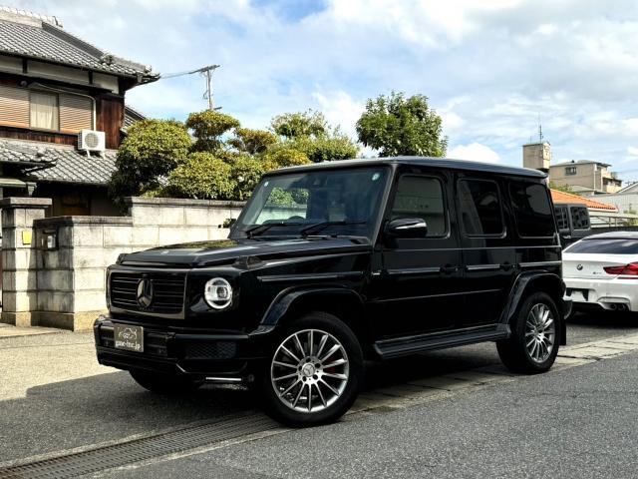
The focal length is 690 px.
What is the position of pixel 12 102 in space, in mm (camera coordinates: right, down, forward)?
(-8471, -3788, 19078)

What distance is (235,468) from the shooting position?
3.93 m

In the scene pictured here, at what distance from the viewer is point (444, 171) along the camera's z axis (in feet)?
19.5

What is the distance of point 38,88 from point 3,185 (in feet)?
20.2

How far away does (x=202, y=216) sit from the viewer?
36.9 feet

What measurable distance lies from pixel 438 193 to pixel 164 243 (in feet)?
19.3

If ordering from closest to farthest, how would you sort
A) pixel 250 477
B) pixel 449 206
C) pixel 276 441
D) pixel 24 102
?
pixel 250 477 < pixel 276 441 < pixel 449 206 < pixel 24 102

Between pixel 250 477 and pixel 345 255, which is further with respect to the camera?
pixel 345 255

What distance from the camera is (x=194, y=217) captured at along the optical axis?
36.6 ft

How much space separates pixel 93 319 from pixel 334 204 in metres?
5.47

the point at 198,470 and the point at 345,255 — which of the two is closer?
the point at 198,470

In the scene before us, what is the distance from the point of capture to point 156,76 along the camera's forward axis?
21.6 metres

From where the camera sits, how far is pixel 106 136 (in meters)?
21.5

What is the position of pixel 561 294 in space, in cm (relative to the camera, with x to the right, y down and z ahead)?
(244, 56, 695)

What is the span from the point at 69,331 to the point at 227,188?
4238 mm

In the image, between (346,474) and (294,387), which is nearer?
(346,474)

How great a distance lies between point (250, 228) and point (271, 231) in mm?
305

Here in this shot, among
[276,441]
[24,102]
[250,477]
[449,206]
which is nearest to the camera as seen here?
[250,477]

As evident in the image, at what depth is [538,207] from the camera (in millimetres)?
6883

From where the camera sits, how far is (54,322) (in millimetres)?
9891

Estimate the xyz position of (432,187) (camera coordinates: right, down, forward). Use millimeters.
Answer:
(961, -444, 5863)

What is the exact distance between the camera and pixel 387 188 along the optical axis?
215 inches

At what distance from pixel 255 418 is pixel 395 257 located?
5.30 ft
